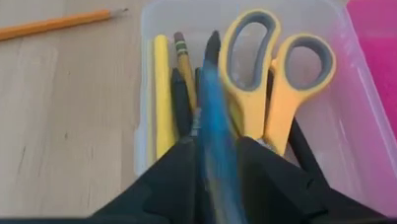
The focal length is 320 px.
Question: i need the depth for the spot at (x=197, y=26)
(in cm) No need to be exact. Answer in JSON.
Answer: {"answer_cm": 23}

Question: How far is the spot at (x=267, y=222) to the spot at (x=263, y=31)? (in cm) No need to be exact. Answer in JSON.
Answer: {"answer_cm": 16}

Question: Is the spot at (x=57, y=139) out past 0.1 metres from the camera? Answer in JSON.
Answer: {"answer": true}

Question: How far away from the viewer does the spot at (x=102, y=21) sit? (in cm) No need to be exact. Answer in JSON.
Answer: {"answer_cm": 24}

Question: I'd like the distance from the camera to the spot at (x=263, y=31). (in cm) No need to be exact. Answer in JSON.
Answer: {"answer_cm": 22}

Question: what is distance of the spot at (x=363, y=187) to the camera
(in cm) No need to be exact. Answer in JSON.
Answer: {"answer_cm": 20}

